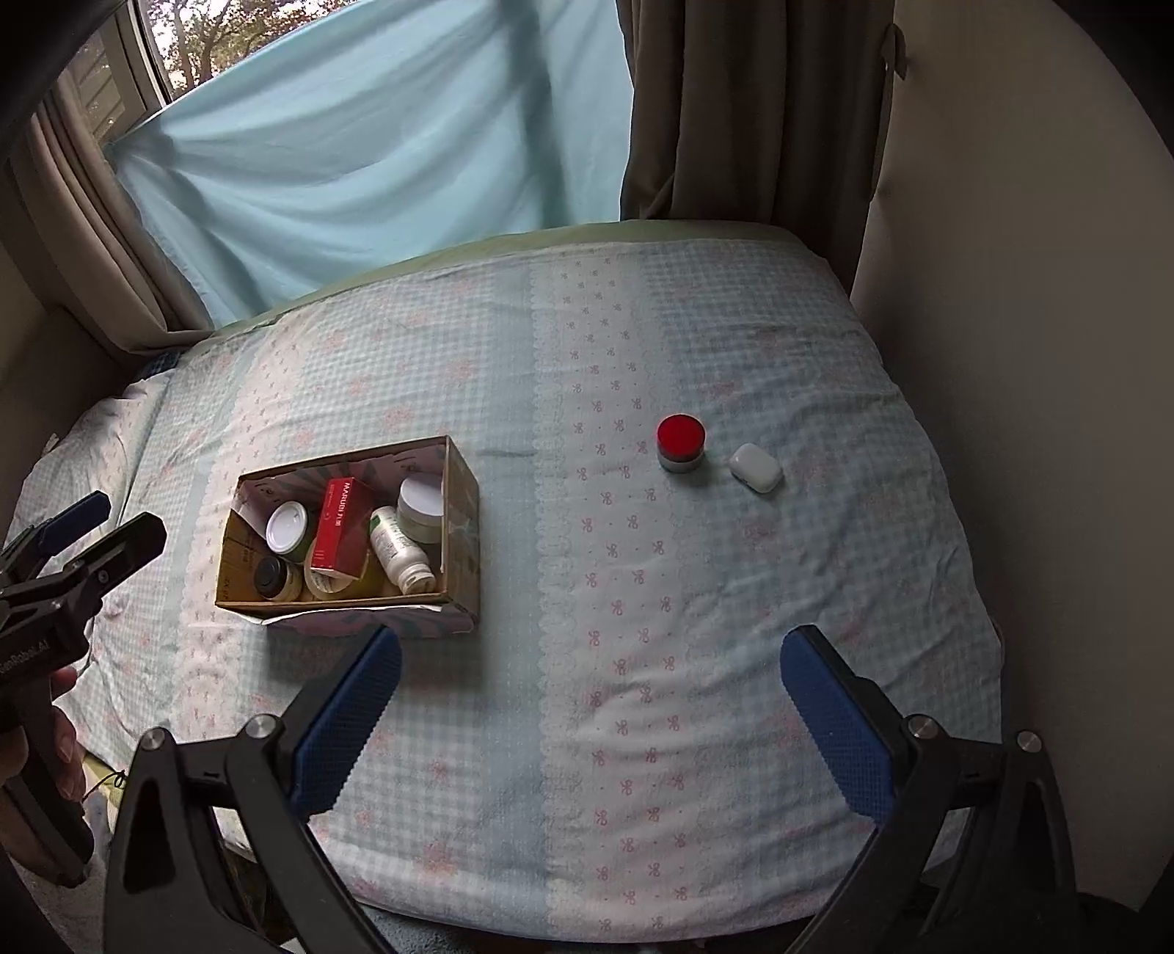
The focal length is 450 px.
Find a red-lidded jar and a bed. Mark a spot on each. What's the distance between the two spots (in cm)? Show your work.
Red-lidded jar: at (681, 441), depth ≈ 47.4 cm
Bed: at (661, 624), depth ≈ 43.2 cm
Gap across the image ≈ 18.9 cm
Depth gap = 47.4 - 43.2 = 4.2 cm
Total distance = sqrt(gap across the image^2 + depth gap^2) = sqrt(18.9^2 + 4.2^2) = 19.4 cm
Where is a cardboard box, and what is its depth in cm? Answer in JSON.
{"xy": [463, 514], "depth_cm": 44.8}
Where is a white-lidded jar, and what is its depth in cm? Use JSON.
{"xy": [423, 507], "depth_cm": 43.9}
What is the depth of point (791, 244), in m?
0.673
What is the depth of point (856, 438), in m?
0.487
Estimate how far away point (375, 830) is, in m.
0.344
